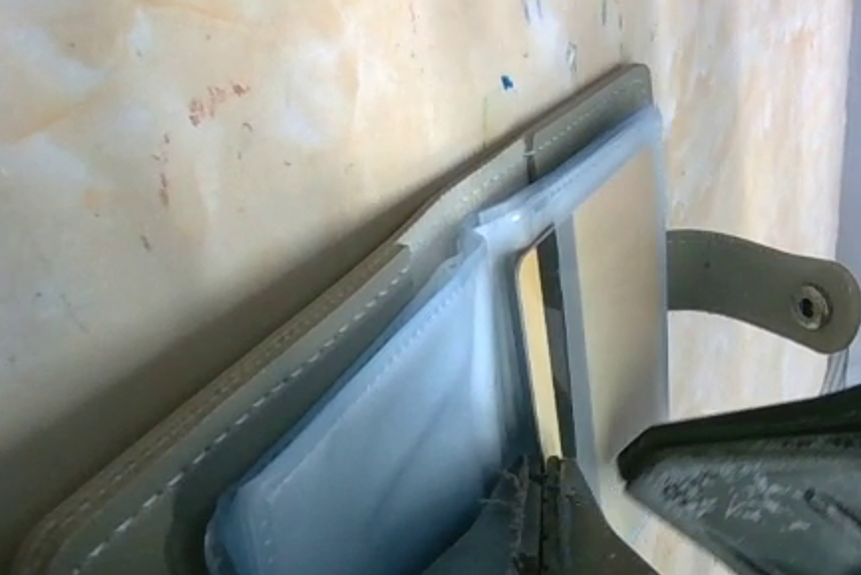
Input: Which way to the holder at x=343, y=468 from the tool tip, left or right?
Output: Left
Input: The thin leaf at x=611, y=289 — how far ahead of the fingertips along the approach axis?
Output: About 3.6 cm
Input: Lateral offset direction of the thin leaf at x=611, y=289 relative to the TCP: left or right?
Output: Right
